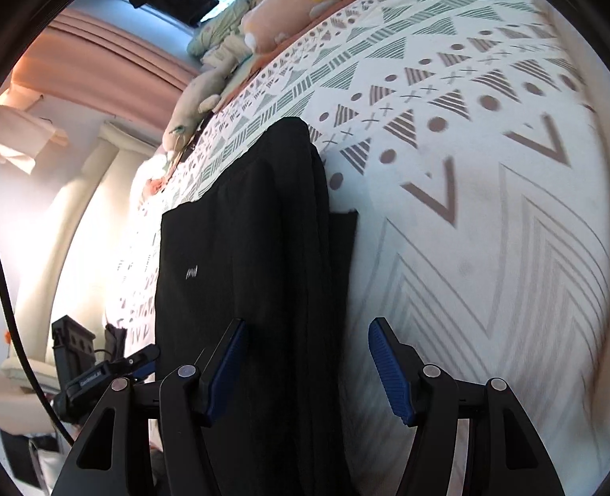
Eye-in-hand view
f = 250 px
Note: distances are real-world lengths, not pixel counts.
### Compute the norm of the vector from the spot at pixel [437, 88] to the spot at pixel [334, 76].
7.6 inches

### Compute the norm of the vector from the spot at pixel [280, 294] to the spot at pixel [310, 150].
4.3 inches

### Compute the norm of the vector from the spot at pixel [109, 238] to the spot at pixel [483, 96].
60.9 inches

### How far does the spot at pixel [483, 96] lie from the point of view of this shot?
4.8 inches

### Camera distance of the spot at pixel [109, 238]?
41.8 inches

